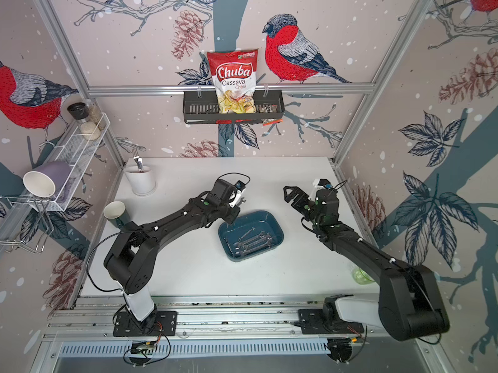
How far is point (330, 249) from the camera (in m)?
0.640
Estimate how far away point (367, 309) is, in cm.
52.9
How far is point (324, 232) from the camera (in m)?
0.654
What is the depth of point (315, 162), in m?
1.238
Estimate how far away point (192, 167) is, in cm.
120.9
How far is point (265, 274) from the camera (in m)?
0.852
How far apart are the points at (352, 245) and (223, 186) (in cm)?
37.4
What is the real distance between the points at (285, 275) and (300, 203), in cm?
28.5
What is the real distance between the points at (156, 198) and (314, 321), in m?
0.796
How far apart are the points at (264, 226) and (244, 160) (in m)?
0.420
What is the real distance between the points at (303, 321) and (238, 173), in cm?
53.5
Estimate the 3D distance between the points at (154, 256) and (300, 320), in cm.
57.9
